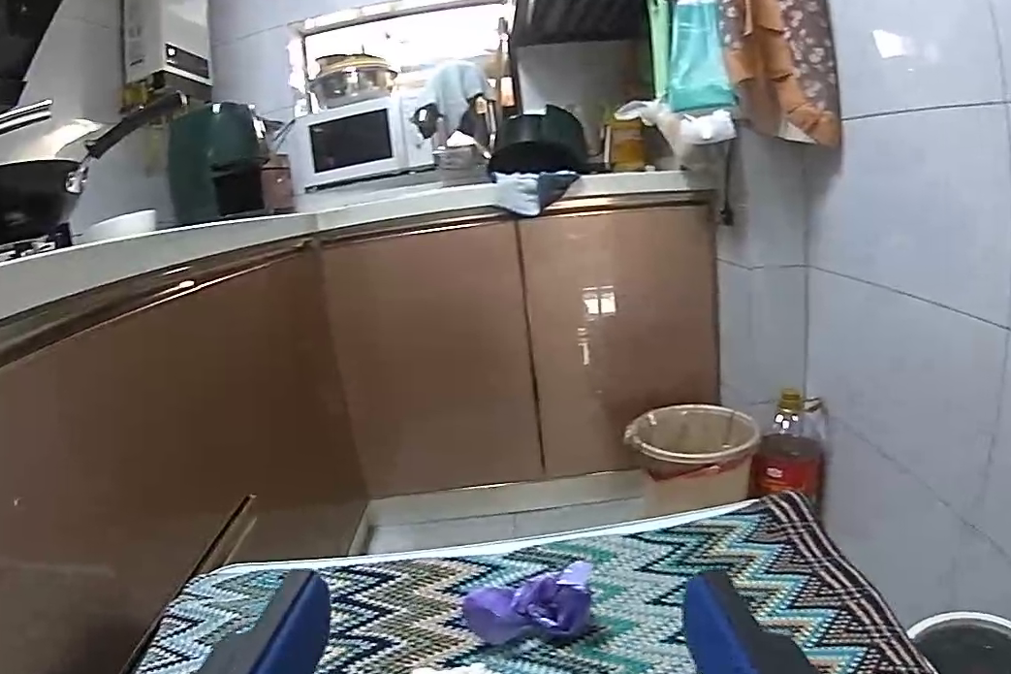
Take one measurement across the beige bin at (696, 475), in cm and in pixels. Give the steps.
Real size ~ 23.2 cm
Edges: (640, 466), (756, 444)
Apparent size = sqrt((756 - 640)**2 + (466 - 444)**2) = 118 px
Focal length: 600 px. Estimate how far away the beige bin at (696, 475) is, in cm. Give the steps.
Depth = focal length * real size / apparent size = 600 * 23.2 / 118 = 118.0 cm
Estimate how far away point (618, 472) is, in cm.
147.9
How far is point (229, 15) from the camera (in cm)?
148.3
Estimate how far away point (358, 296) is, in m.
1.300
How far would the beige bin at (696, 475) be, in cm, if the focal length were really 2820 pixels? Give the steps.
Depth = focal length * real size / apparent size = 2820 * 23.2 / 118 = 554.4 cm
